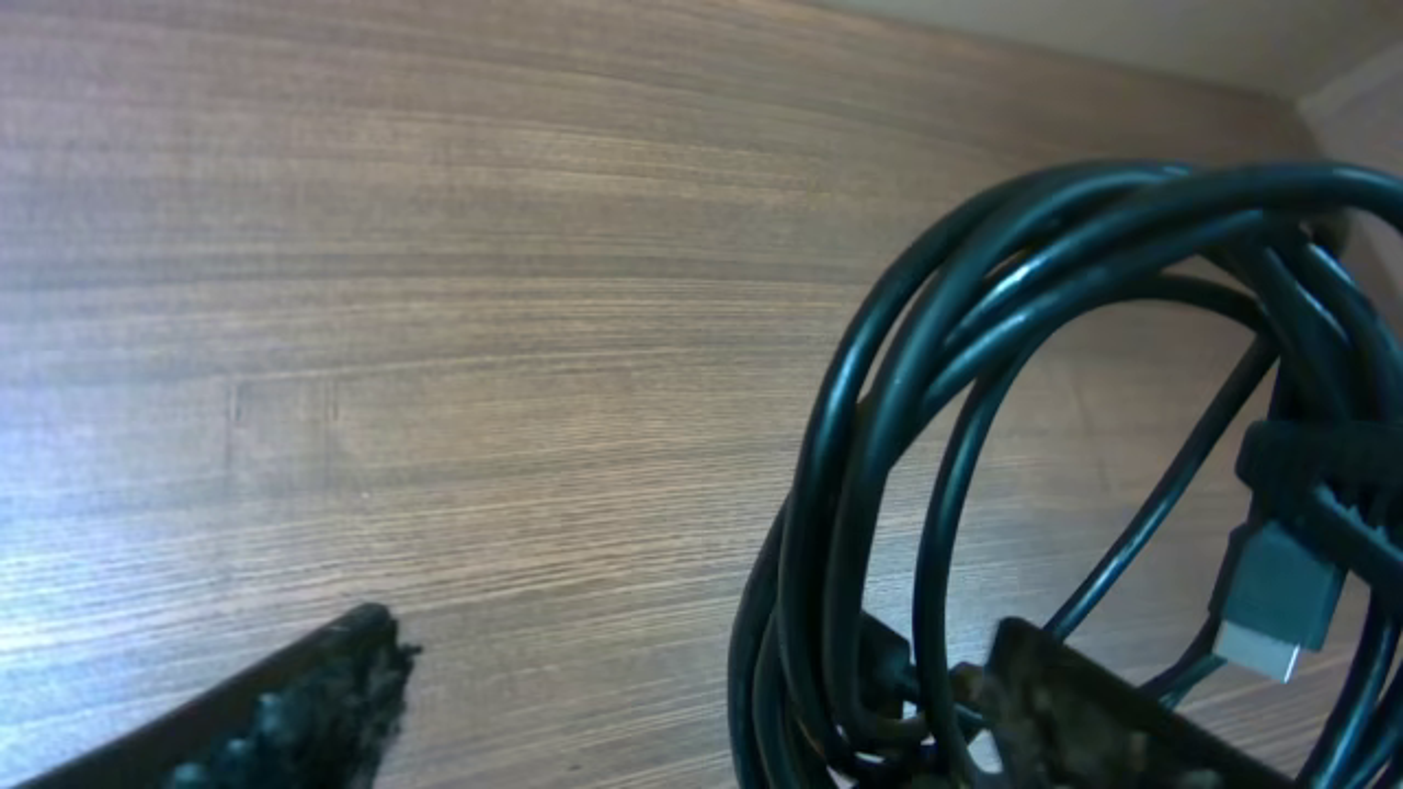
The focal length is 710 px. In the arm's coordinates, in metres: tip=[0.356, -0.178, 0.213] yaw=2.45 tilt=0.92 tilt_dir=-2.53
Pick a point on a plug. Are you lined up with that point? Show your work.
Plug: pixel (1279, 588)
Spot straight below the gripper: (512, 686)
Error right in the image ~ 0.137 m
Error up in the image ~ 0.018 m
Image right, in the arm's axes = (cos(yaw), sin(yaw)) = (cos(2.45), sin(2.45)) = (-0.770, 0.638)
Image up, in the arm's axes = (-sin(yaw), cos(yaw)) = (-0.638, -0.770)
Move = error right * image right + error up * image up = 0.137 * (-0.770, 0.638) + 0.018 * (-0.638, -0.770) = (-0.117, 0.074) m
Goal = tip + move = (0.356, -0.178) + (-0.117, 0.074) = (0.239, -0.104) m
Distance to move = sqrt((-0.117)**2 + 0.074**2) = 0.138 m
Lined up (within 0.02 m)? 0.138 >= 0.02, so no
